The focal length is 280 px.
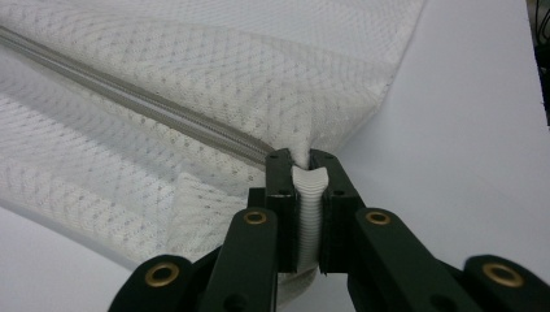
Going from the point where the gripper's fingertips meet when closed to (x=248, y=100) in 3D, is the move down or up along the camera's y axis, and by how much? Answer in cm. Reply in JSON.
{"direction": "up", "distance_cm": 3.4}

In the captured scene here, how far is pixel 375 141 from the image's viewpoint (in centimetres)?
17.6

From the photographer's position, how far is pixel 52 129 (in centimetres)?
16.1

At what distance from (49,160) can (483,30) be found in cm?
34.3

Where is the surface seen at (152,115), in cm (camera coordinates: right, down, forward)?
(-6.8, -2.3, 15.6)

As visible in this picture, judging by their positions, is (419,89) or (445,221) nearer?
(445,221)

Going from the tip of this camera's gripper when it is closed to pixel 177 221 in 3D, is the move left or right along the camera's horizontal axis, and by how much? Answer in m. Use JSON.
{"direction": "left", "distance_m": 0.049}

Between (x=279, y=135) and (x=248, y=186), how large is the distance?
28 millimetres

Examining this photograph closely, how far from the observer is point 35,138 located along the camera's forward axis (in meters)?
0.154

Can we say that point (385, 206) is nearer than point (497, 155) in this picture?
Yes

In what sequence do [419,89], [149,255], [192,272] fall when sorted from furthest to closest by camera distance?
1. [419,89]
2. [149,255]
3. [192,272]

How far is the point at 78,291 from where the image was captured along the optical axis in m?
0.118

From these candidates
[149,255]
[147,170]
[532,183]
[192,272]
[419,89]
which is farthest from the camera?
[419,89]

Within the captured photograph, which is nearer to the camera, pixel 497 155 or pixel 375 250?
pixel 375 250

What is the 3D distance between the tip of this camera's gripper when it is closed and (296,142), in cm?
1.8

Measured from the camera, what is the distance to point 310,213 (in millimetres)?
83

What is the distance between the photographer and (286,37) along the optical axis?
0.730 feet

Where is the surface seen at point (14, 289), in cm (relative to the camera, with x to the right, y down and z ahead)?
(-10.8, 5.6, 11.7)

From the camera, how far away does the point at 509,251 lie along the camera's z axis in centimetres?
14.4

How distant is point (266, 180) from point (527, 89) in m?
0.242

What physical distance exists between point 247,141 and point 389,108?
0.356 ft

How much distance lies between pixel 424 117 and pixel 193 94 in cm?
15.0

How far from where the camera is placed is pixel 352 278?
74mm

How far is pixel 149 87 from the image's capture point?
0.152 m

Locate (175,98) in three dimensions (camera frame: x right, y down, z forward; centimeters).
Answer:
(-5.2, -3.1, 14.9)

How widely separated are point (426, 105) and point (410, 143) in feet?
0.127

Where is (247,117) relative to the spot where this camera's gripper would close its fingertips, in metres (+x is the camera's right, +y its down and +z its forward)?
(-0.022, -0.025, 0.026)
